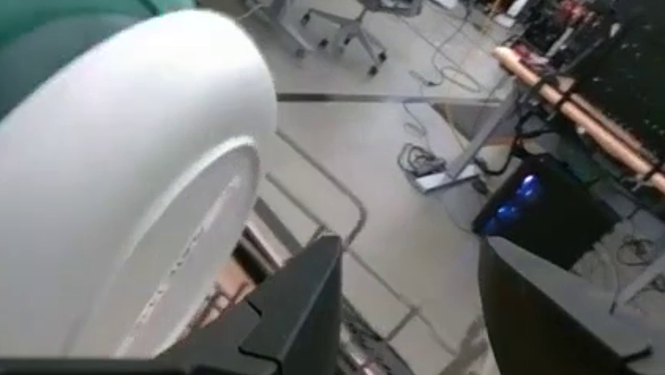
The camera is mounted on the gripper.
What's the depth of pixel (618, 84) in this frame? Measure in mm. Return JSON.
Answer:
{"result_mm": 1983}
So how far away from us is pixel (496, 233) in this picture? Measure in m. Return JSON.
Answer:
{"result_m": 2.487}
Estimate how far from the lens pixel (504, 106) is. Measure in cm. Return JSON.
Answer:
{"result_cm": 253.8}
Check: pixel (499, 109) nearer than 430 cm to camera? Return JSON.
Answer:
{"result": true}
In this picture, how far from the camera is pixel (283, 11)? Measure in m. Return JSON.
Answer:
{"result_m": 3.152}
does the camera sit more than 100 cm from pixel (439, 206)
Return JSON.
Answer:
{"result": true}
